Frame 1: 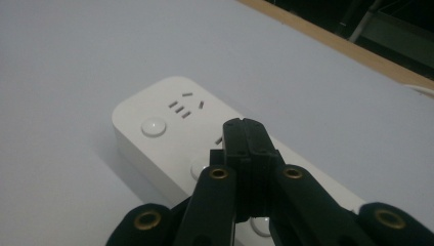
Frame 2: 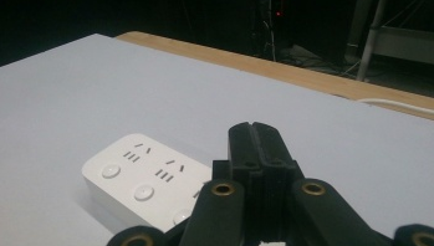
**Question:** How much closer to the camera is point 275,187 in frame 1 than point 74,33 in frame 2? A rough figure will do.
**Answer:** 33 inches

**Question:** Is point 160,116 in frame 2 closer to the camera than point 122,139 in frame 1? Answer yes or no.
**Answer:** no

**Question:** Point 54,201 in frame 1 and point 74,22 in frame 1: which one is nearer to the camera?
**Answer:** point 54,201 in frame 1

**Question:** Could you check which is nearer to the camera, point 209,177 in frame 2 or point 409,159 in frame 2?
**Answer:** point 209,177 in frame 2

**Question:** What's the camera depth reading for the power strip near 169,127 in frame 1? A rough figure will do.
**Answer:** 6 inches

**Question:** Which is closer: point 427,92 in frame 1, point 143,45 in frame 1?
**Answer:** point 143,45 in frame 1

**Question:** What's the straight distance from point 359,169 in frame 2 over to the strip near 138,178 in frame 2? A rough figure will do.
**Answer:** 8 inches

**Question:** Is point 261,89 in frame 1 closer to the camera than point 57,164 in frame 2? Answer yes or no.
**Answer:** yes

